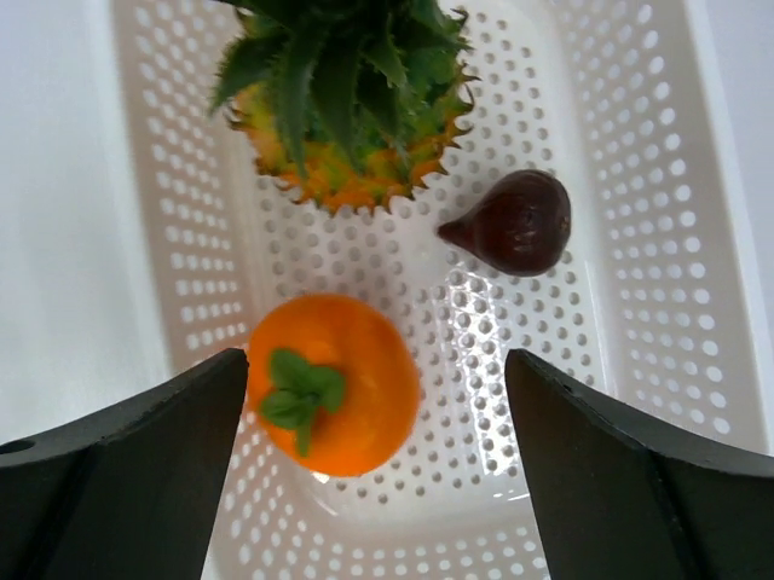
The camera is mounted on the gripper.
### If a grayscale depth render shows close things white and distant things black, which would be blacker, the pineapple or the orange fruit seen at (334, 375)?
1) the pineapple
2) the orange fruit
2

### After turning the picture upside down, would the orange fruit seen at (334, 375) end up nearer the bottom edge than the pineapple?
1) no
2) yes
1

### To make the pineapple as far from the camera as the orange fruit seen at (334, 375), which way would the pineapple need to move, toward the camera or away from the camera?
1) away from the camera
2) toward the camera
1

### Suppose a haze effect is added that grows stronger toward the bottom of the picture; which of the orange fruit seen at (334, 375) or the pineapple looks hazier?
1) the orange fruit
2) the pineapple
1

